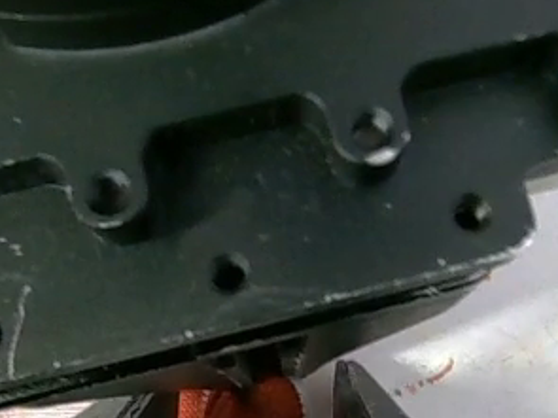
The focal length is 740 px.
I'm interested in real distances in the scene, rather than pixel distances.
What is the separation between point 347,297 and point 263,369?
0.198 ft

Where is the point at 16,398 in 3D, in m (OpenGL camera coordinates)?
(-0.026, -0.019, -0.072)

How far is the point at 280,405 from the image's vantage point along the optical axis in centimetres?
13.3

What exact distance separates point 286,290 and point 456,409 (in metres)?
0.096

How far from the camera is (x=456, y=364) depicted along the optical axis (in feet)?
0.472

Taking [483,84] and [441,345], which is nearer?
[483,84]

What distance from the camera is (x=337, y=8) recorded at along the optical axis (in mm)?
58

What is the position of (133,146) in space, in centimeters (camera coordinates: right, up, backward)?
(-1.1, 0.5, -5.6)

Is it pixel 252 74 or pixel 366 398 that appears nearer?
pixel 252 74

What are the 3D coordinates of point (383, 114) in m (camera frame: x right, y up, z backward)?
(0.008, 0.007, -0.056)

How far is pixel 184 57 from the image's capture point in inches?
2.24

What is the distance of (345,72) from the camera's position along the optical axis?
0.186 feet

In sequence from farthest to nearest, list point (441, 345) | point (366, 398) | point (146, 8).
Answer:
1. point (441, 345)
2. point (366, 398)
3. point (146, 8)

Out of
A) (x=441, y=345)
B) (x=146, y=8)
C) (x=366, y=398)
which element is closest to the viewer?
(x=146, y=8)

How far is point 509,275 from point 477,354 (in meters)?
0.017

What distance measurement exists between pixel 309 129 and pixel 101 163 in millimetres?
17

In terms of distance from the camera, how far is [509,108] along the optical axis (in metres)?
0.062

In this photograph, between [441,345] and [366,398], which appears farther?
[441,345]

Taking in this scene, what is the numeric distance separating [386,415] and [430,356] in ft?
0.135

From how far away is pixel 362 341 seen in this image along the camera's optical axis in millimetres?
95

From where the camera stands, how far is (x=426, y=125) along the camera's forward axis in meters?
0.062

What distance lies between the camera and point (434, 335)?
0.478 ft
